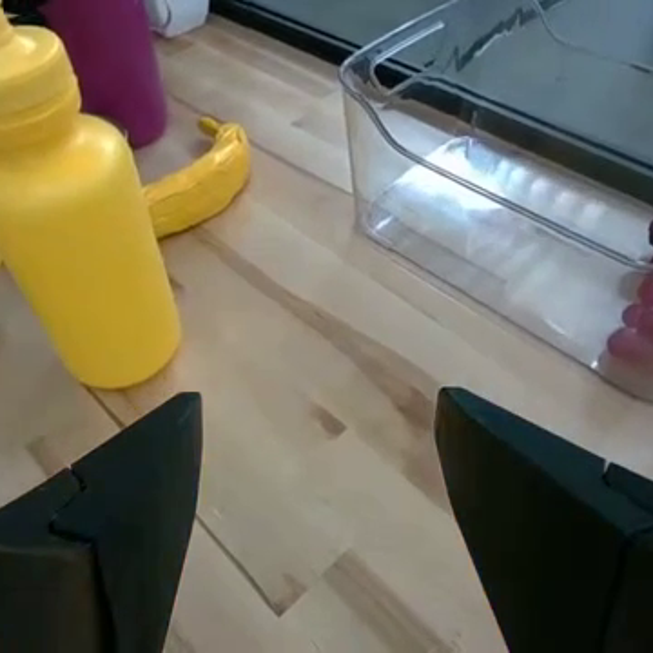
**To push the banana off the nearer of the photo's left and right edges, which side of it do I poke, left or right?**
right

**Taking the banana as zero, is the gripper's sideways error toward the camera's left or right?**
right

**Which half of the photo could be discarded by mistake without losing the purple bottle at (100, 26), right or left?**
right

